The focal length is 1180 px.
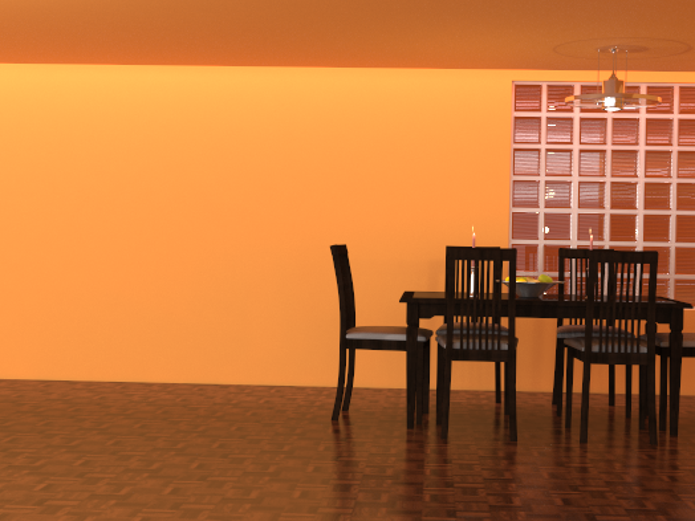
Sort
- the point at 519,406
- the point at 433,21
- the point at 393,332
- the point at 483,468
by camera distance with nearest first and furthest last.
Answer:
the point at 483,468 → the point at 433,21 → the point at 393,332 → the point at 519,406

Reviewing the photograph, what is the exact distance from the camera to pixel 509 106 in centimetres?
646

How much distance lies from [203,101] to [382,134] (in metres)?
1.02

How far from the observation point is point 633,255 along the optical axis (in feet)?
15.7

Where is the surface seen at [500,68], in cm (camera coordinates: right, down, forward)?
(78, -98, 600)

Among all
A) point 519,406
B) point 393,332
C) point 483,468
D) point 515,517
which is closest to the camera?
point 515,517

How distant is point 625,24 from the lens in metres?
4.73

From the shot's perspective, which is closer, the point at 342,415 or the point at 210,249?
the point at 342,415

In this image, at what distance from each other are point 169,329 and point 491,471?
2.87m

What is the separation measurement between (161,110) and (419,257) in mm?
1660

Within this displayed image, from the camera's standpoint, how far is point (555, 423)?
535 centimetres

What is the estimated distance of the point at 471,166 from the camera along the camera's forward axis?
21.3 ft

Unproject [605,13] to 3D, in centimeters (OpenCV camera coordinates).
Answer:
(100, -95, 452)

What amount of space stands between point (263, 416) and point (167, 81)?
2.17 meters

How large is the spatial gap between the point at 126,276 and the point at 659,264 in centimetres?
296

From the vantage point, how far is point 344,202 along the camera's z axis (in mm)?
6539

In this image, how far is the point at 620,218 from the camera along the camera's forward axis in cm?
644

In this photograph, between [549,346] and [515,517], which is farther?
[549,346]

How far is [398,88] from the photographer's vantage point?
6.51 meters

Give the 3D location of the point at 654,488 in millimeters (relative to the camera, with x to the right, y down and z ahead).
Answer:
(1041, 773, 3953)

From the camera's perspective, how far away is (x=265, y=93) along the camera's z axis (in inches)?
258

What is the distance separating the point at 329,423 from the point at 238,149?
77.1 inches

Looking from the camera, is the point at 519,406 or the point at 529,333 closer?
the point at 519,406
